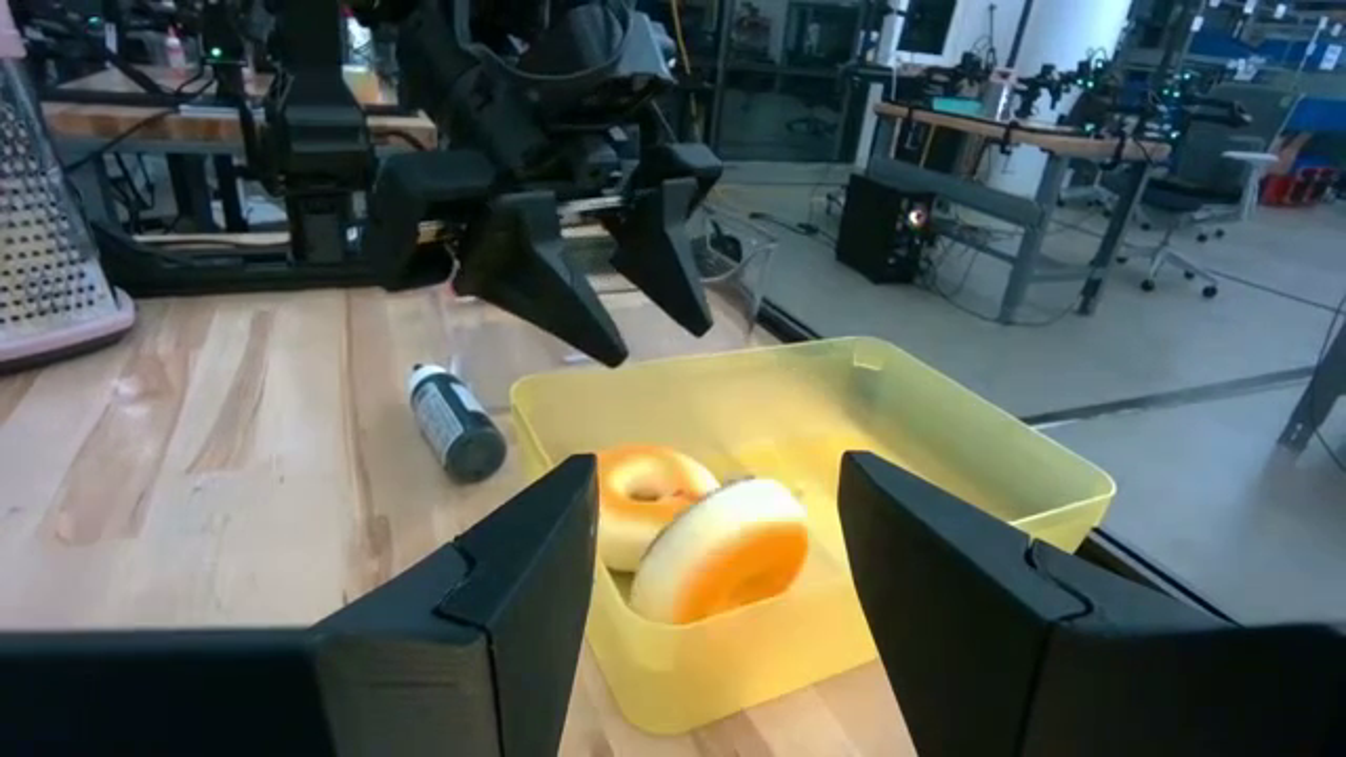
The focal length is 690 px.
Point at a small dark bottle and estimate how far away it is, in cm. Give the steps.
Position in the image: (459, 432)
Edge pixels: (426, 439), (478, 403)
Size in the image = √((478 - 426)² + (439 - 403)²) = 63 px
Physical size ≈ 3.5 cm
Depth = focal length · physical size / size in the image = 690 · 3.5 / 63 = 38.3 cm
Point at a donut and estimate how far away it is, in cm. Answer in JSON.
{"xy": [726, 556], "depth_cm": 25.3}
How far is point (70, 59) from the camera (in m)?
1.65
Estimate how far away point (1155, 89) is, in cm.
287.4
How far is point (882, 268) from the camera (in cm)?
337.2
